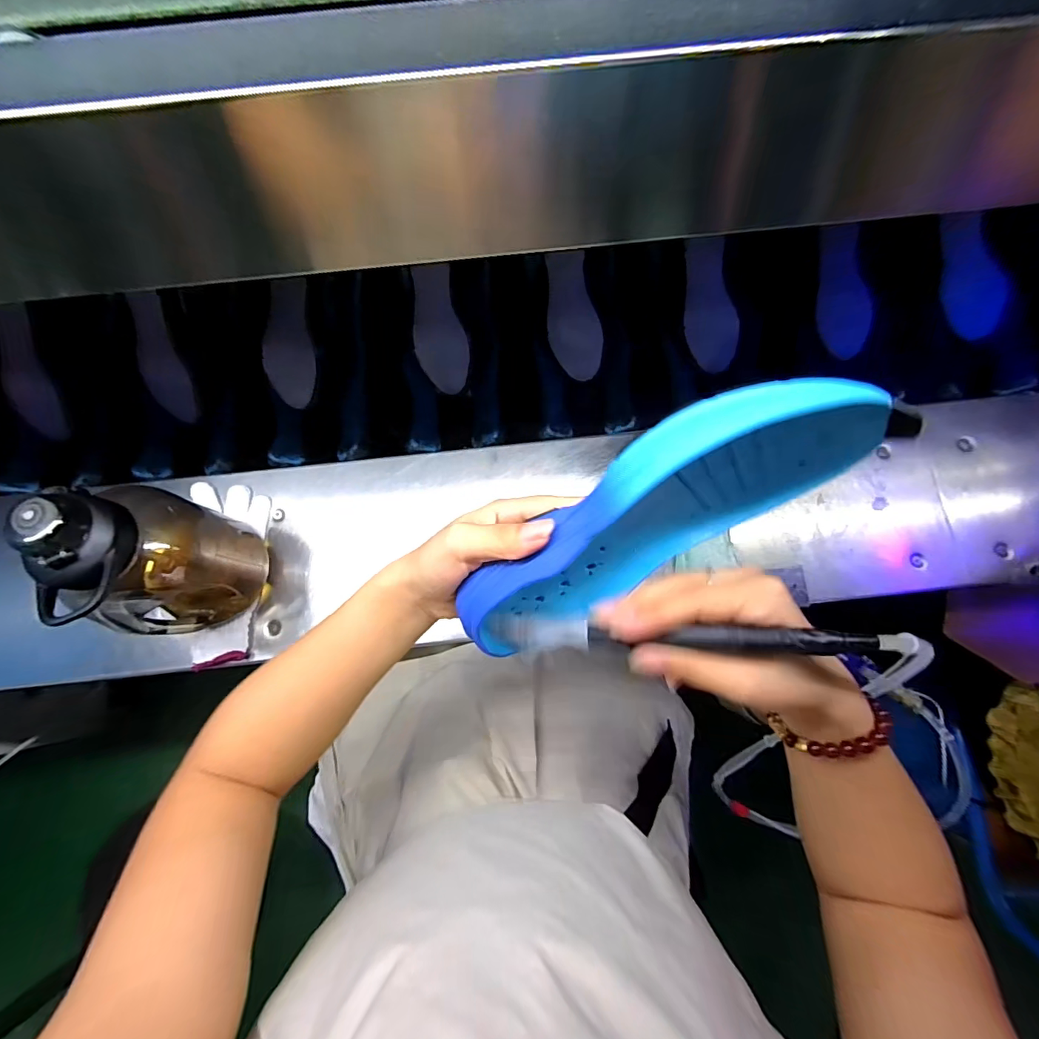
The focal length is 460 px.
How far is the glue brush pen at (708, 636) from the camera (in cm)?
22.7
